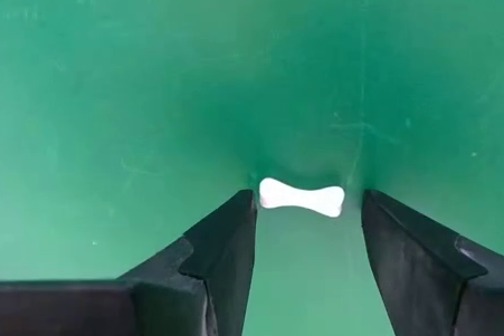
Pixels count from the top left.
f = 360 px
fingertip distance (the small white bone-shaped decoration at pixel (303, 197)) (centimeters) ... 0.5
